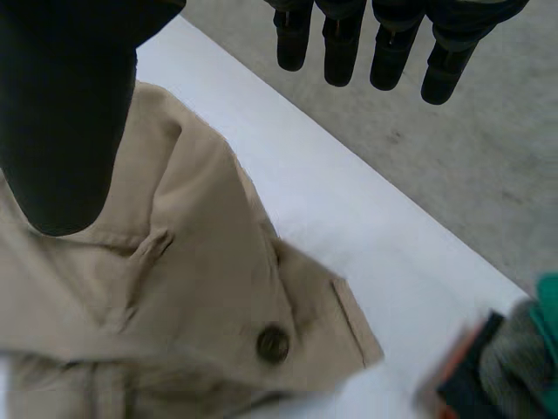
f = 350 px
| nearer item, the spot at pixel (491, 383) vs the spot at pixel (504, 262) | The spot at pixel (491, 383) |
